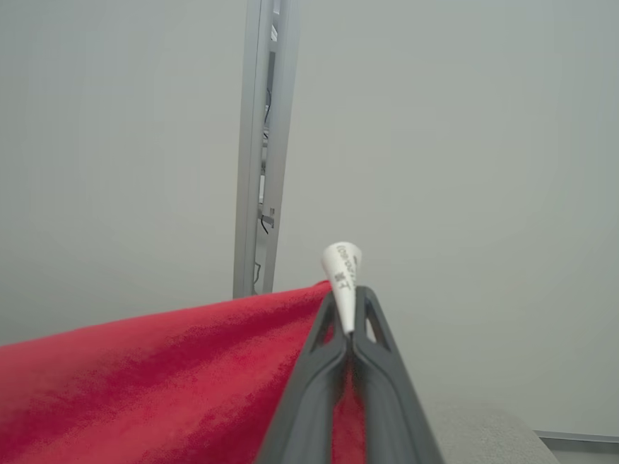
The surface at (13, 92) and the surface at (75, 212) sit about 19.2 cm from each other.
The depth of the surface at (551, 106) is 53.5 cm.
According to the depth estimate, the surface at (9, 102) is 57.4 cm from the camera.
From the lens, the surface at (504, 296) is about 61.0 cm away.
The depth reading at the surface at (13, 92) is 57.2 cm.
